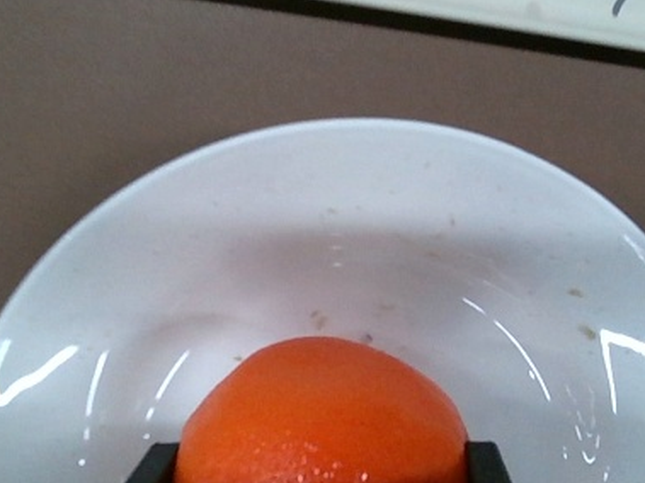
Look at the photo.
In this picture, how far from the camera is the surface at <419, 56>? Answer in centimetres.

19.7 centimetres

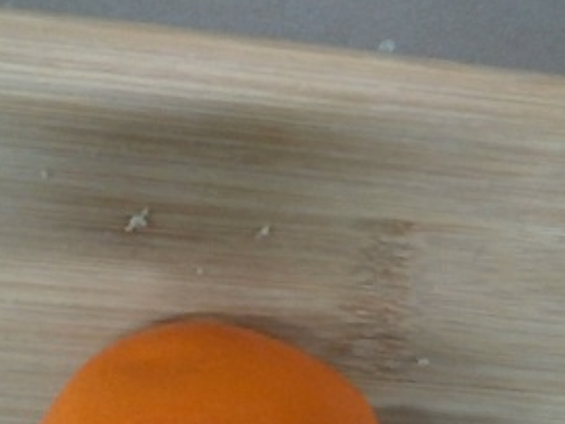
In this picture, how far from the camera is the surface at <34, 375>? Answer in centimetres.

17.8 centimetres

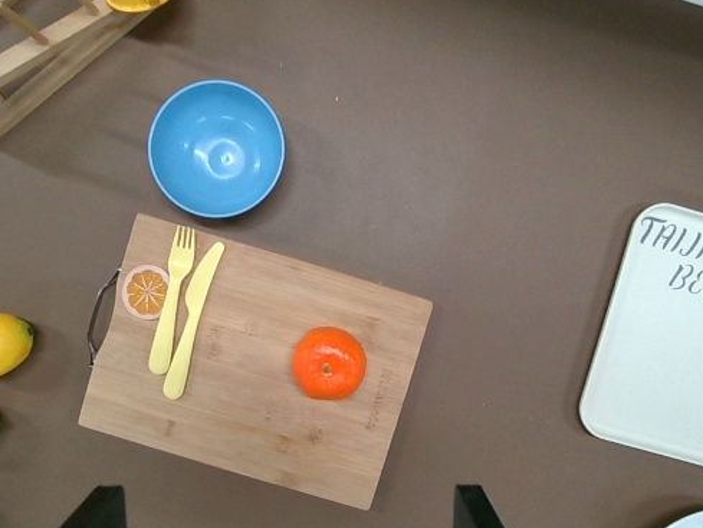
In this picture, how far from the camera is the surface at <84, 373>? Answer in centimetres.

58.7 centimetres

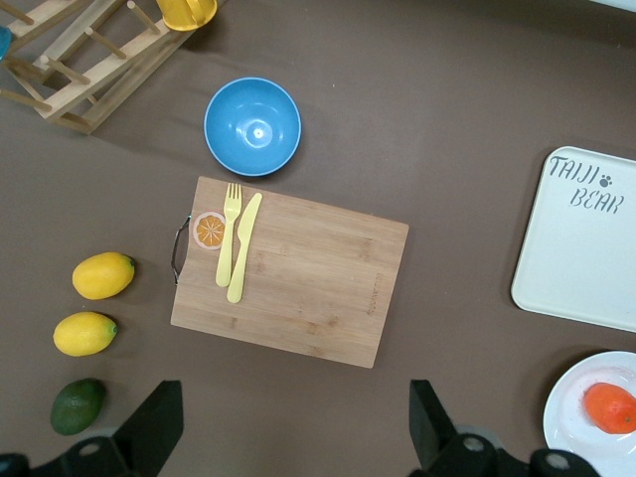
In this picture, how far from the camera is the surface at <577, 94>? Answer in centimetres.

59.2 centimetres

